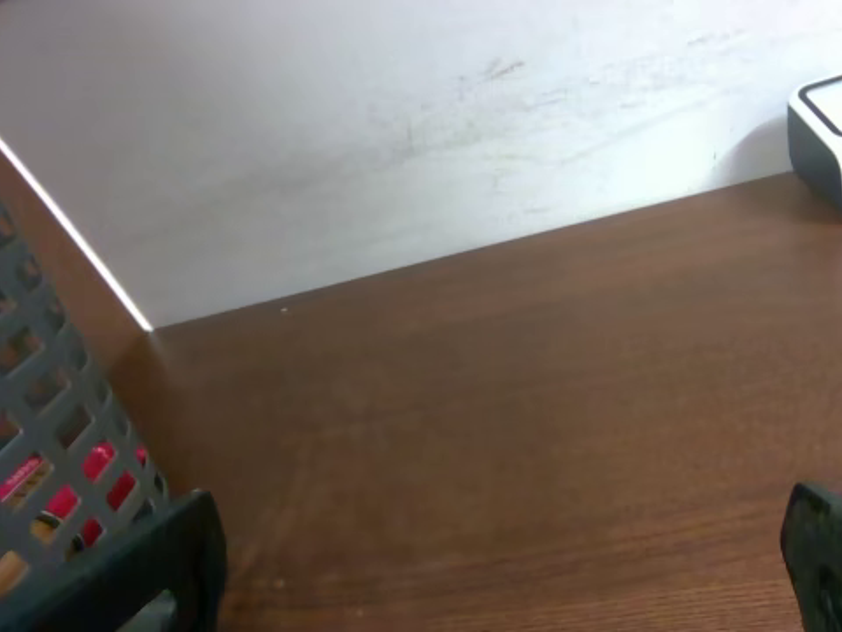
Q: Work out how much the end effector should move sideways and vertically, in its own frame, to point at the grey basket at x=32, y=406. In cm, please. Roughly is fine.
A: Left: 22cm, then down: 8cm.
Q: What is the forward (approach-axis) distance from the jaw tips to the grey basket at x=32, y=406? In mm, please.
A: About 146mm.
